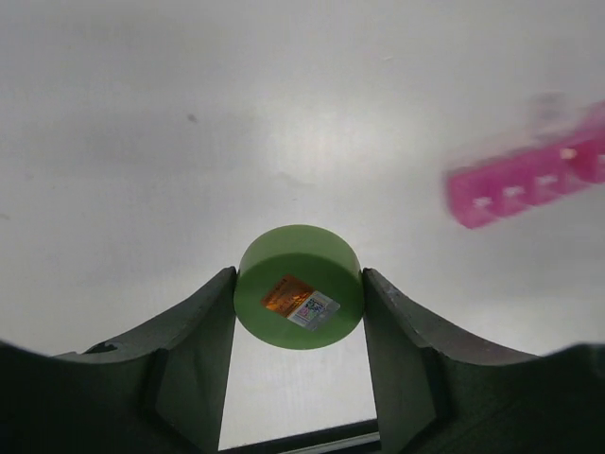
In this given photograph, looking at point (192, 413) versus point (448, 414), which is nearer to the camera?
point (448, 414)

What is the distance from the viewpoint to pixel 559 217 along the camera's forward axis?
1.043ft

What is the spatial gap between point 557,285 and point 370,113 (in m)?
0.246

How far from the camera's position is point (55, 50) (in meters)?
0.206

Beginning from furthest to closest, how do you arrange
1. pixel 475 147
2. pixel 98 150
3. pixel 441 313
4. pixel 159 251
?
pixel 441 313
pixel 475 147
pixel 159 251
pixel 98 150

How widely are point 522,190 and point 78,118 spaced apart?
30.5cm

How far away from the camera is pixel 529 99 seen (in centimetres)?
27.8

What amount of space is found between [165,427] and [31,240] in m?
0.220

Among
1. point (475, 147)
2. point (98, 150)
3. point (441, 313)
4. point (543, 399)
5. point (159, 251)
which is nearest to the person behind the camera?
point (543, 399)

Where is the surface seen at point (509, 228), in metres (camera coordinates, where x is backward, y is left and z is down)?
(-0.310, -0.173, -0.004)

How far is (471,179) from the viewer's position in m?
0.265

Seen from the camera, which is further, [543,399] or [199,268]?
[199,268]

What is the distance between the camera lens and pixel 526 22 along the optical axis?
26.0cm

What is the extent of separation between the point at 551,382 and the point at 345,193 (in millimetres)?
234

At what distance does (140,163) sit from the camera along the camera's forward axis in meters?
0.233

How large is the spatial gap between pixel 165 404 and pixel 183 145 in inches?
7.61

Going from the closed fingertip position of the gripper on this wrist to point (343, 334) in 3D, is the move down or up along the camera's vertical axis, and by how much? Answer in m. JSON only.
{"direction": "down", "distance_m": 0.023}

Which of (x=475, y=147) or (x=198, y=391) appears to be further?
(x=475, y=147)

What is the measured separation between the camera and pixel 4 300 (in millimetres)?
240

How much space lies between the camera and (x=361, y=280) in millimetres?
138

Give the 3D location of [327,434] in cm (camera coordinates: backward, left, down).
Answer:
(-33.6, -2.1, 18.4)

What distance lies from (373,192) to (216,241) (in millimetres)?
119

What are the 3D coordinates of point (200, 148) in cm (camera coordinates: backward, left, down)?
(-23.8, 6.7, -5.4)

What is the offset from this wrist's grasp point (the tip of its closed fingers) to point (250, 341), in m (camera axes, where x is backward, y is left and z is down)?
(-0.139, 0.040, 0.068)

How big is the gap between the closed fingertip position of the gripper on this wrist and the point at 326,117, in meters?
0.139

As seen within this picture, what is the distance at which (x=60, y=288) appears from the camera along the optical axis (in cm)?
24.5

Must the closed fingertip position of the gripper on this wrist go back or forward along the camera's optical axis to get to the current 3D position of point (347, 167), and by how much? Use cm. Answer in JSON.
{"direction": "forward", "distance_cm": 11.4}
